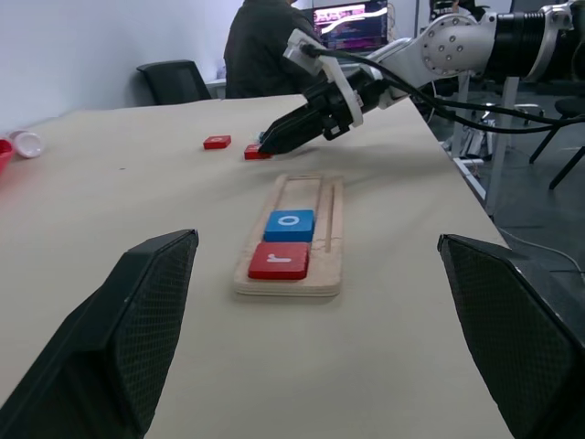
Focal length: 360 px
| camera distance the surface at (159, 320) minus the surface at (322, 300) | -4.2 inches |
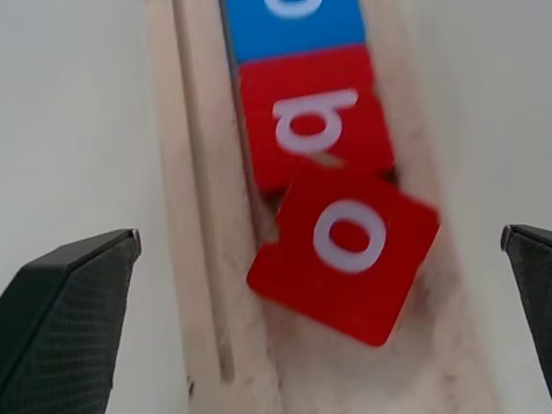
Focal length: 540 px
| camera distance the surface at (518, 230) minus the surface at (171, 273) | -1.0 inches |
